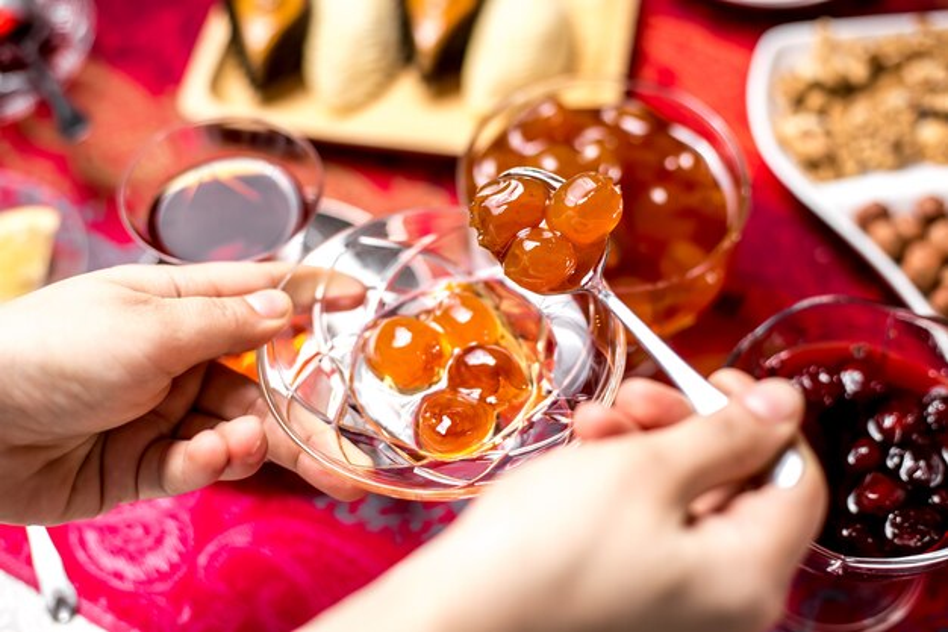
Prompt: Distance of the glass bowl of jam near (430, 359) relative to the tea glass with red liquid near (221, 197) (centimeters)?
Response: 13.7 cm.

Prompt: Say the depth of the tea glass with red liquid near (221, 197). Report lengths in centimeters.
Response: 57.7 cm.

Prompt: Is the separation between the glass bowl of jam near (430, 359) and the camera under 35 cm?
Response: No.

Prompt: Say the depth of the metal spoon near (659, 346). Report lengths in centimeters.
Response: 42.4 cm.

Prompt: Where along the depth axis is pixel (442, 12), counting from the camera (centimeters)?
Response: 61.3 cm.

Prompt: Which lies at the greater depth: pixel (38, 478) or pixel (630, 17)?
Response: Pixel (630, 17).

